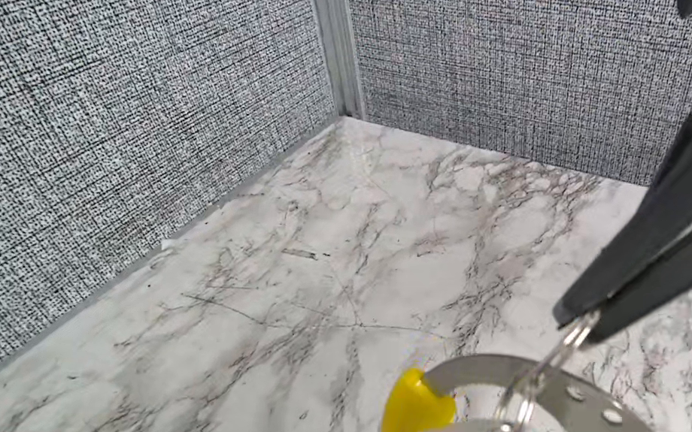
Checking: how far is point x=470, y=185 from my camera right now?
=> 655 mm.
Is point x=626, y=171 at a shallower depth than point x=12, y=246? Answer yes or no.
=> No.
Find the distance between point x=579, y=104 and the camera.
=> 670 mm.
Calculate the distance from point x=626, y=171 to point x=145, y=138.
=> 623 mm.
Distance of point x=253, y=22 from the lens?
=> 755 mm.
What is the depth value of point x=234, y=123?
=> 756 mm.
Less than 500 mm from the camera: is that where point x=145, y=138 is? Answer yes or no.
=> No.
Now find how far point x=579, y=104 is from point x=253, y=22.
=> 455 mm.
